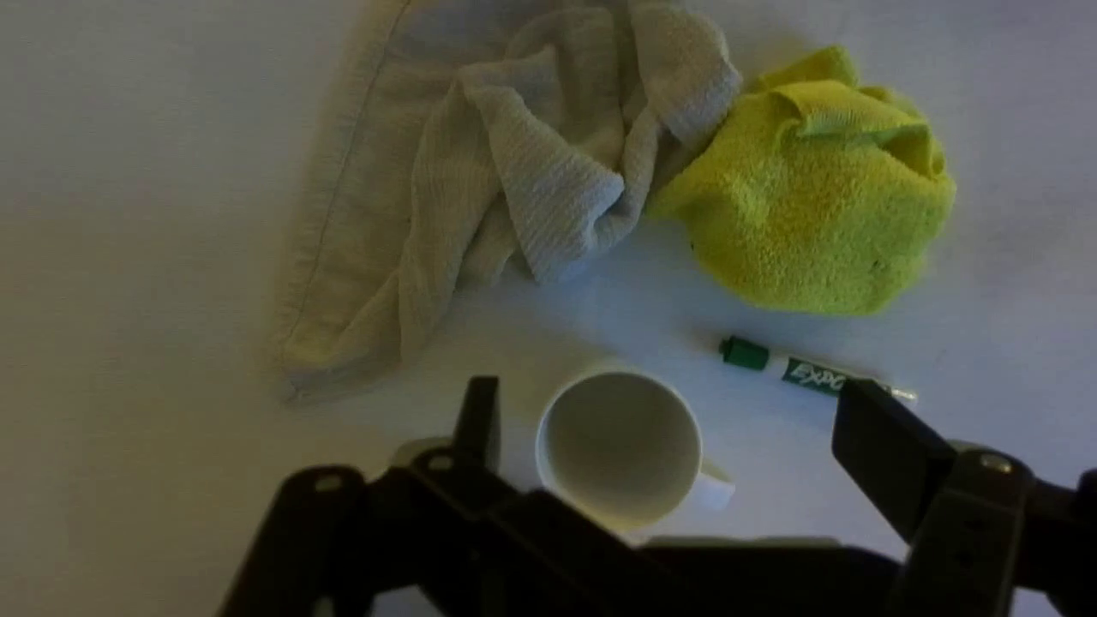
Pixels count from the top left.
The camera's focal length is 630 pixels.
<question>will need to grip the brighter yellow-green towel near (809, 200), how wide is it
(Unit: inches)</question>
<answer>5.4 in</answer>
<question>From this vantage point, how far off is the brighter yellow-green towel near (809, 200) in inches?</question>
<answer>12.8 in</answer>
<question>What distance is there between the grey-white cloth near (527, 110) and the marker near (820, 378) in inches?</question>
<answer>9.6 in</answer>
